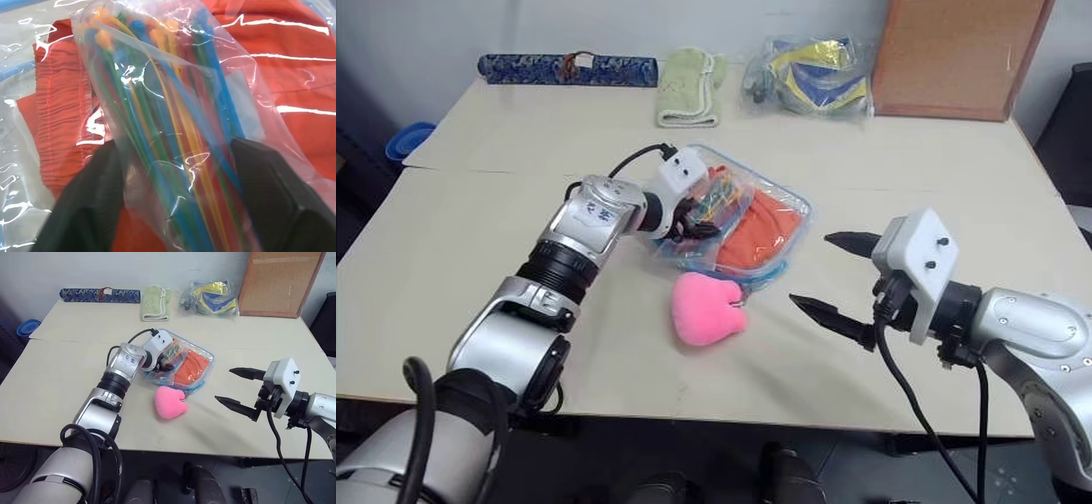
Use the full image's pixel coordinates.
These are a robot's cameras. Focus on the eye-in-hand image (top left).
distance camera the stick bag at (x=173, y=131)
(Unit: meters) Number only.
0.089
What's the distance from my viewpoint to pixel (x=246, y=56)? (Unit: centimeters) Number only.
12.3
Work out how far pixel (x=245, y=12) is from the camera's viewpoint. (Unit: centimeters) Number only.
13.9
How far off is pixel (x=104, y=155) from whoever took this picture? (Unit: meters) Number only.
0.077
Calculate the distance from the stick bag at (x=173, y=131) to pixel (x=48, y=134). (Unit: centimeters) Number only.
6.3
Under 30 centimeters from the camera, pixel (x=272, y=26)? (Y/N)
Y.
